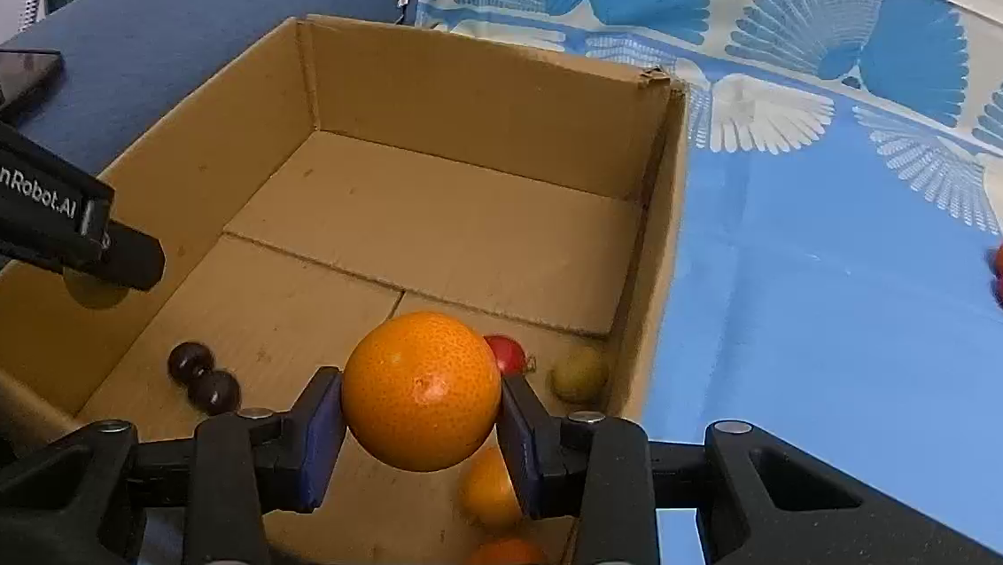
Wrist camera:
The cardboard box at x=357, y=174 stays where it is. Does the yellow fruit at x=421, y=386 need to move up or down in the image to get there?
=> up
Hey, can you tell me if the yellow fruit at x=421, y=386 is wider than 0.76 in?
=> yep
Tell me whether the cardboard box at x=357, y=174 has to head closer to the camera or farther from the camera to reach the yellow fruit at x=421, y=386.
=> closer
